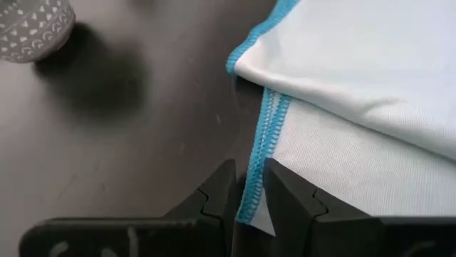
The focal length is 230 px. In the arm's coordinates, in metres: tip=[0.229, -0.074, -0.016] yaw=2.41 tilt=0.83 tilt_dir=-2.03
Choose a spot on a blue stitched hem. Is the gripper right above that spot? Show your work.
Blue stitched hem: pixel (251, 203)
Going straight down, the gripper lands at: (251, 171)
Error right in the image ≈ -0.001 m
Error up in the image ≈ -0.016 m
Image right, in the arm's axes = (cos(yaw), sin(yaw)) = (cos(2.41), sin(2.41)) = (-0.744, 0.668)
Image up, in the arm's axes = (-sin(yaw), cos(yaw)) = (-0.668, -0.744)
Move = error right * image right + error up * image up = -0.001 * (-0.744, 0.668) + (-0.016) * (-0.668, -0.744) = (0.011, 0.011) m
New position = tip + move = (0.229, -0.074) + (0.011, 0.011) = (0.240, -0.063) m
Distance to move = sqrt(0.011^2 + 0.011^2) = 0.016 m
Lined up (within 0.02 m)? 0.016 < 0.02, so yes
